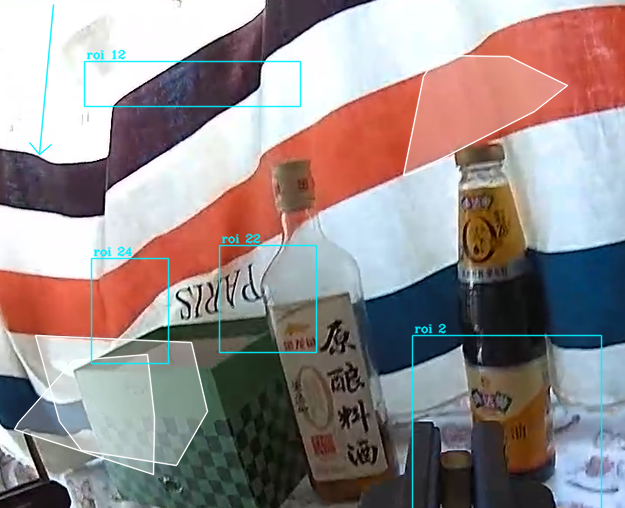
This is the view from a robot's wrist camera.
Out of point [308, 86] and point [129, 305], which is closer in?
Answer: Point [308, 86].
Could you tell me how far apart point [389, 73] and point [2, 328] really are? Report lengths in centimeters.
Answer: ~51.5 cm.
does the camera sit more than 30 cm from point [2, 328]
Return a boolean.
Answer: True
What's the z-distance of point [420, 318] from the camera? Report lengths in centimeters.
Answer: ~40.0 cm.
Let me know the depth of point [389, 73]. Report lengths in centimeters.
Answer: ~36.8 cm.
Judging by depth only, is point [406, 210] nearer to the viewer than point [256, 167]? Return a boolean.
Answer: True
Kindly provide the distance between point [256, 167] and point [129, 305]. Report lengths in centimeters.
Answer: ~18.3 cm.
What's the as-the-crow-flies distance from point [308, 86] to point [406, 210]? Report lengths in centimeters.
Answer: ~11.8 cm.
